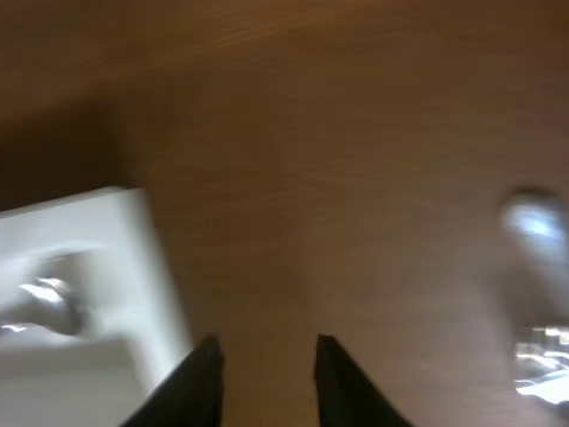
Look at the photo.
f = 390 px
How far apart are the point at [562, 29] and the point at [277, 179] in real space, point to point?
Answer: 126 millimetres
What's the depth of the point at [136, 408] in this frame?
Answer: 225 millimetres
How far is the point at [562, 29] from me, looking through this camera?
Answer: 152 millimetres
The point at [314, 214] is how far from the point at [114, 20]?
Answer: 129 millimetres
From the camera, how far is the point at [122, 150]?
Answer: 188 millimetres
